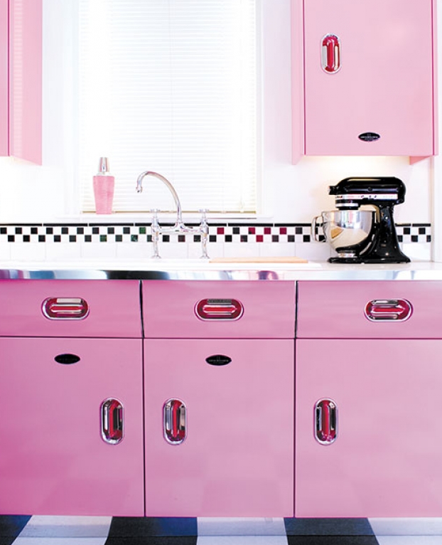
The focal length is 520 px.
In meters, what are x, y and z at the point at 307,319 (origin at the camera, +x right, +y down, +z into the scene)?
(0.29, 0.15, 1.72)

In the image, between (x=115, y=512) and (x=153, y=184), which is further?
(x=153, y=184)

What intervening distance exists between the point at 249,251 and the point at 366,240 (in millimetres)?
545

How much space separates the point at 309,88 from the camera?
2.03 m

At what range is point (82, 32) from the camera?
2.48 metres

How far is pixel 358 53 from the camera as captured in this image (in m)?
2.00

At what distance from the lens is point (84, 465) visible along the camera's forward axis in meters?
1.81

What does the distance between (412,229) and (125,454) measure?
156cm

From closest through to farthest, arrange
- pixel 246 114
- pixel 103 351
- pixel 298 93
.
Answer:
pixel 103 351
pixel 298 93
pixel 246 114

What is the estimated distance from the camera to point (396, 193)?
2119mm

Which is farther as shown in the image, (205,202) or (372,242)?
(205,202)

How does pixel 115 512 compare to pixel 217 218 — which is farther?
pixel 217 218

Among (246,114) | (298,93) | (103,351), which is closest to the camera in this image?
(103,351)

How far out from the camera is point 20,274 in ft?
5.66

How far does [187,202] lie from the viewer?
8.22ft

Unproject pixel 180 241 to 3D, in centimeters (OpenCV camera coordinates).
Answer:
(-18, -14, 240)

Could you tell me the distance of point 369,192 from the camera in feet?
6.95

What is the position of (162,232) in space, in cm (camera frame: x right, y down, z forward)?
(-26, -18, 229)

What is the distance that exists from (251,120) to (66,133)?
0.88 meters

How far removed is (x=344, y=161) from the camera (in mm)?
2352

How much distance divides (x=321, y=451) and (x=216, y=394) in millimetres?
399

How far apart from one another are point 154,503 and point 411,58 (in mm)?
1902

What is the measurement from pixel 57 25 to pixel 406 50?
156cm
